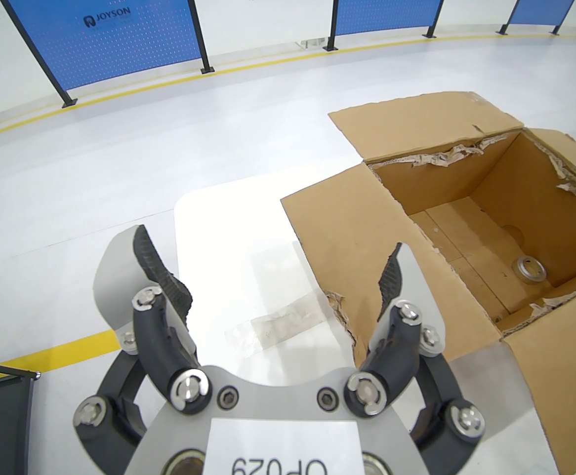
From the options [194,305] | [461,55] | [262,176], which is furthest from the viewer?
[461,55]

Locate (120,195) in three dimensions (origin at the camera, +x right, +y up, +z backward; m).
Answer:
(-1.014, 0.255, -1.348)

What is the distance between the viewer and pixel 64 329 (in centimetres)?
92.6

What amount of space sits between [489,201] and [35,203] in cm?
215.1

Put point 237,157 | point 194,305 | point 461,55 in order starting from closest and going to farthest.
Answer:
point 194,305
point 237,157
point 461,55

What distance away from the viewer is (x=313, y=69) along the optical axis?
2.285 m

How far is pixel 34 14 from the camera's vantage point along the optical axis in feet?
4.852

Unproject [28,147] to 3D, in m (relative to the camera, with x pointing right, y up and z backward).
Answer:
(-2.076, 0.719, -1.638)

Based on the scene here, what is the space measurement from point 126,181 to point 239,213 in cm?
135.1

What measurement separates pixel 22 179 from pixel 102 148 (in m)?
0.577

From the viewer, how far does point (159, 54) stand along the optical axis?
2080 mm

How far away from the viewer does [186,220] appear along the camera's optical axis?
1.496ft

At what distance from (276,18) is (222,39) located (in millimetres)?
578

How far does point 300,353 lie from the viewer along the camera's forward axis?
0.325 meters

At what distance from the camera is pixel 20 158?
5.130 ft

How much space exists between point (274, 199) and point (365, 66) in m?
2.572

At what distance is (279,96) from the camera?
199.0cm

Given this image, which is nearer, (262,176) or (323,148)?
(262,176)

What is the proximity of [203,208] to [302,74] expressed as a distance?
2.327 meters

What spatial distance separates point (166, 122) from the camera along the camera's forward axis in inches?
70.20

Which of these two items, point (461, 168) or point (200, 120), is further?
point (200, 120)

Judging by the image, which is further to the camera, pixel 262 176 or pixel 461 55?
pixel 461 55

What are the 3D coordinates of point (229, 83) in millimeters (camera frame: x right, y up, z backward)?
(-548, 1447, -2140)
